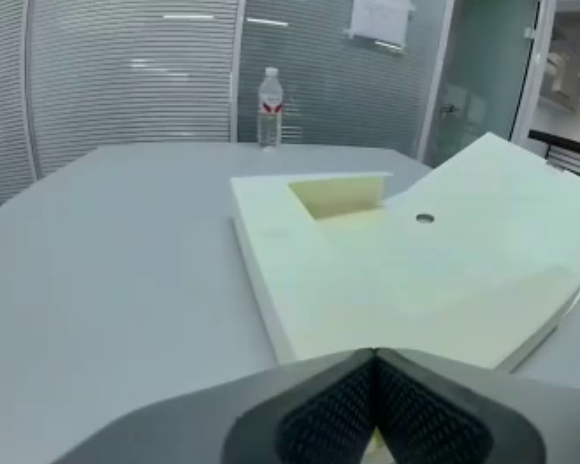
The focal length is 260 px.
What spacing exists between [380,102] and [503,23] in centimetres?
122.5

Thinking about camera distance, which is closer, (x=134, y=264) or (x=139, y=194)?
(x=134, y=264)

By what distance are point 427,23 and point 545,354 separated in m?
1.652

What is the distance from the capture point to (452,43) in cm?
114.4

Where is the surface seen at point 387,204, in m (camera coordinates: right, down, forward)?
(0.159, -0.046, 0.416)

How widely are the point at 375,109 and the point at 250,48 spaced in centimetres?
70.8

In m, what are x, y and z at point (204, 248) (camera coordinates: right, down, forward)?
(-0.093, 0.018, 0.297)

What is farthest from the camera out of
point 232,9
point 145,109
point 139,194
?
point 145,109

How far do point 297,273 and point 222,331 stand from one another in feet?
0.265

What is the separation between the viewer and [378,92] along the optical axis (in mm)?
1261

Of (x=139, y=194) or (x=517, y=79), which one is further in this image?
(x=517, y=79)

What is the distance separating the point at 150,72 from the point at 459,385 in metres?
1.436

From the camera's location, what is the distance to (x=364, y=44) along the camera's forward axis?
3.717 feet

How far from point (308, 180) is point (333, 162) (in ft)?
1.221

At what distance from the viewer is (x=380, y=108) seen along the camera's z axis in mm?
1309

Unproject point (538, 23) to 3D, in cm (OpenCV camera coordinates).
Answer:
(167.6, -158.3, 103.3)

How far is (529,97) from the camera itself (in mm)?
1282

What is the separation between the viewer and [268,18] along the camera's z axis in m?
1.038

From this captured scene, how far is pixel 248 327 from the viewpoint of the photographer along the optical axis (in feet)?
0.657

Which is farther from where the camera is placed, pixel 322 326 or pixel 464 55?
pixel 464 55

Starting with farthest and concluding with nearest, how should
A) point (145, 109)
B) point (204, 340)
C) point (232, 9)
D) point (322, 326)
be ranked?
1. point (145, 109)
2. point (232, 9)
3. point (204, 340)
4. point (322, 326)

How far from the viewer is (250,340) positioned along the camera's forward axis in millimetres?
190

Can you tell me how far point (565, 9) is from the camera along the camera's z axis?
92.7cm
